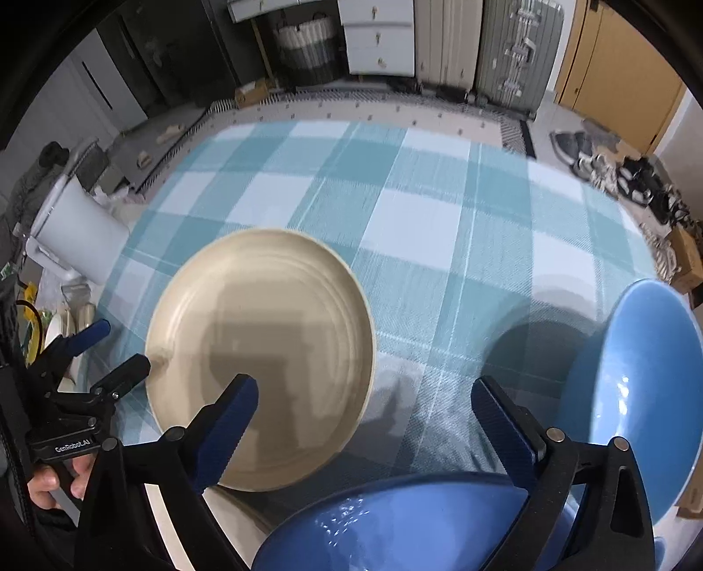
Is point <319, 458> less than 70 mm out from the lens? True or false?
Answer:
false
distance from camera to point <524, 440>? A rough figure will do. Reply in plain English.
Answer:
Along the camera's viewing axis, point <524, 440> is 62 mm out.
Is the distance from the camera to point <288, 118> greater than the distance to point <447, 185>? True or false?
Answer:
true
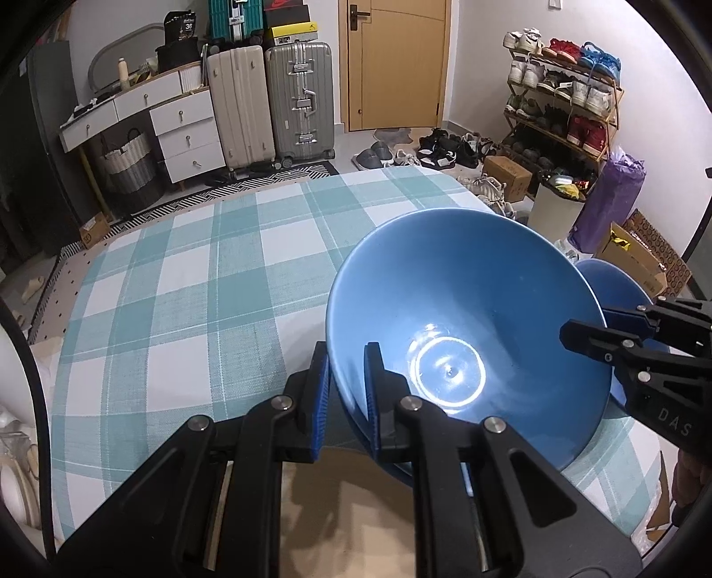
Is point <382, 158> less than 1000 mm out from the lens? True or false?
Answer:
false
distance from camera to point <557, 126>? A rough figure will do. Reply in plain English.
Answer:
Along the camera's viewing axis, point <557, 126> is 1180 mm out.
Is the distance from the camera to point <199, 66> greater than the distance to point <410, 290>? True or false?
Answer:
true
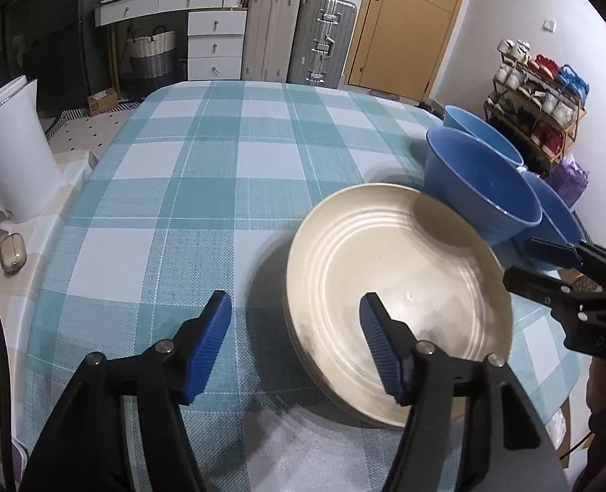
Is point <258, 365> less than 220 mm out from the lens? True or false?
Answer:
true
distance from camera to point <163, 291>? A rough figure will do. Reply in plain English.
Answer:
Along the camera's viewing axis, point <163, 291> is 191 mm out.
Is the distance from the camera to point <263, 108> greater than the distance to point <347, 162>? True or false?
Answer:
true
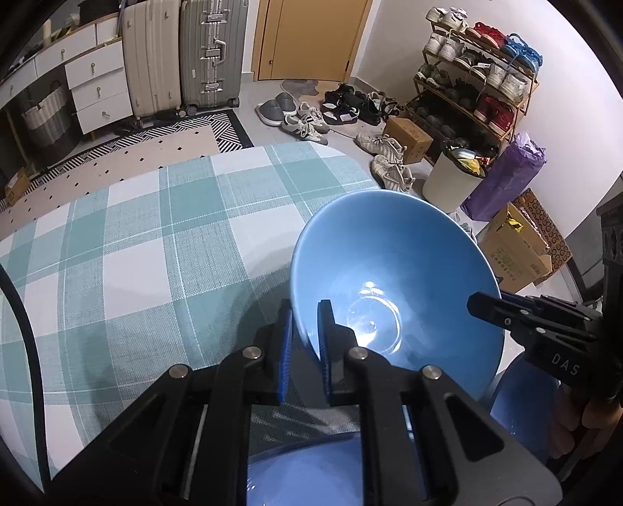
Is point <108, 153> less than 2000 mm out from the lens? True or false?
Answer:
true
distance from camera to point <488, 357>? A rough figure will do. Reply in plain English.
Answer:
Along the camera's viewing axis, point <488, 357> is 139 mm out.
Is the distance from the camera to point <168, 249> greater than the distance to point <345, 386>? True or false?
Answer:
true
